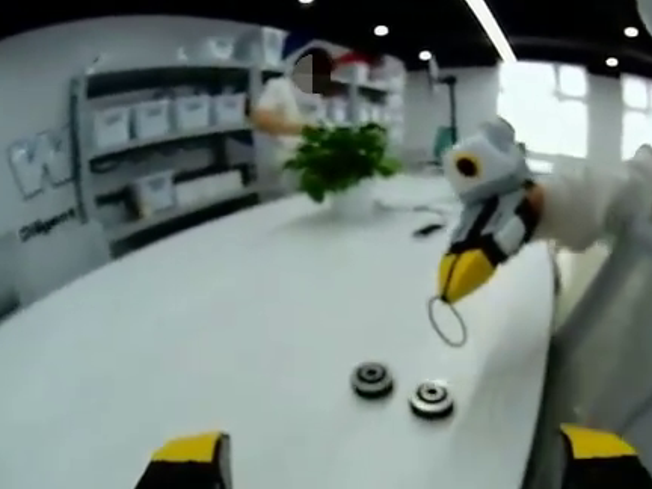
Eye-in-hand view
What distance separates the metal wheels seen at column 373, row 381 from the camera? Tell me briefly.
Somewhere near 28.8 cm.
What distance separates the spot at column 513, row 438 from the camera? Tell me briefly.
Somewhere near 20.5 cm.
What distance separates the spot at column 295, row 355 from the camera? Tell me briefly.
Somewhere near 37.5 cm.
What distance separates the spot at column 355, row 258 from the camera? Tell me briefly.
Somewhere near 66.7 cm.
